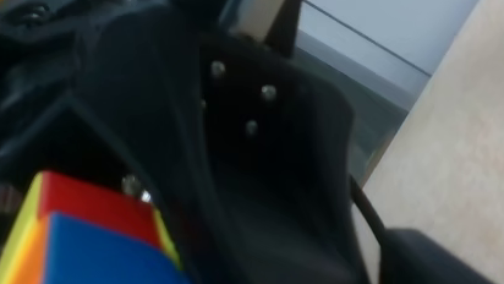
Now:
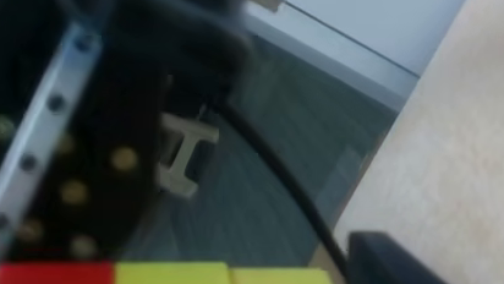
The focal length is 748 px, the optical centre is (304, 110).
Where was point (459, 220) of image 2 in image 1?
[468, 220]
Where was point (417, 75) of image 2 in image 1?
[428, 74]
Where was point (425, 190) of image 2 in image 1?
[434, 189]
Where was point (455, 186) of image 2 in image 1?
[465, 186]
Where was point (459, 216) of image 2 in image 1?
[468, 216]
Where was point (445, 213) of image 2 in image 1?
[454, 213]
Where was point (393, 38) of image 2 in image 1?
[405, 36]
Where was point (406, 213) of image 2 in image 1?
[415, 211]
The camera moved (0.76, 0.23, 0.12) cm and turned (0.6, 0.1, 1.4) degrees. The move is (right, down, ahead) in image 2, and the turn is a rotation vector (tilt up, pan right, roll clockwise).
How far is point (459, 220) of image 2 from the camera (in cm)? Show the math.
Match in image 1: (468, 220)
Lens distortion: small
With the camera's turn undone = (468, 220) rotated by (-0.6, -0.1, -1.4) degrees = (470, 224)
Parallax in x = 470 - 459 = 11 px
Pixels from centre = 470 - 304 = 166 px
Depth = (focal length · move right - pixels from centre · move ahead) / parallax = (748 · 0.76 - 166 · 0.12) / 11 = (568.48 - 19.92) / 11 = 548.56 / 11 = 49.9 cm
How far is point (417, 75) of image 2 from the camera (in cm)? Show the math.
Match in image 1: (428, 74)
Lens distortion: small
With the camera's turn undone = (428, 74) rotated by (-0.6, -0.1, -1.4) degrees = (426, 79)
Parallax in x = 426 - 417 = 9 px, too small to triangulate
Depth by eye ≈ 60.4 cm
